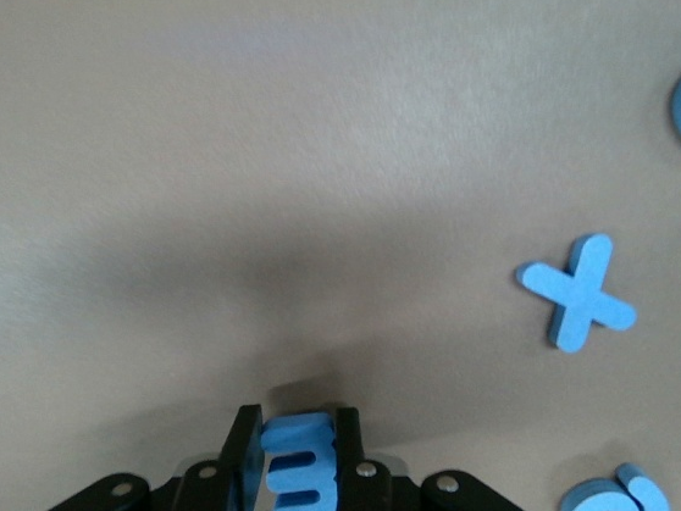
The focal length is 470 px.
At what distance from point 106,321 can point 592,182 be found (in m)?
0.16

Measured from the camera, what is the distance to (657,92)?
0.472ft

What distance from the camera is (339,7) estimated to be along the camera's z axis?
0.14 meters

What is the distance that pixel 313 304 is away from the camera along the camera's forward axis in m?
0.15

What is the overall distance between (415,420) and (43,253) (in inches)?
5.41

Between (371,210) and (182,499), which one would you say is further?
(371,210)

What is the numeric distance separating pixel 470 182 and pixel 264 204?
0.07 metres

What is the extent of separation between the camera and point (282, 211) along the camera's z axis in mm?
151

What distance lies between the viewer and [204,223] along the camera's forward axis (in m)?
0.15

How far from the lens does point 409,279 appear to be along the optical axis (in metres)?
0.15

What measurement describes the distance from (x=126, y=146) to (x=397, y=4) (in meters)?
0.10

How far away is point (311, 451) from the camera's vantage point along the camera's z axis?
0.15 meters

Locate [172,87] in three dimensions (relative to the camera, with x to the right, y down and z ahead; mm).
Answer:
(-53, -53, 147)

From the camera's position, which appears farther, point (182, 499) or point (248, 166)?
point (248, 166)

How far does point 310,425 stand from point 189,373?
0.151ft

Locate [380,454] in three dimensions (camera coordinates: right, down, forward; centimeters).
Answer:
(1.4, 6.9, 16.2)

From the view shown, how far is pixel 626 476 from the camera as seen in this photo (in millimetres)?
157

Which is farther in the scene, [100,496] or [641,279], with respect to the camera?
[641,279]

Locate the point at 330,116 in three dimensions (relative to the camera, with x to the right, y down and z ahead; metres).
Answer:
(-0.003, -0.043, 0.147)

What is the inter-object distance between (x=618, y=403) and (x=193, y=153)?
16.2cm

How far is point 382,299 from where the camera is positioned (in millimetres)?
155
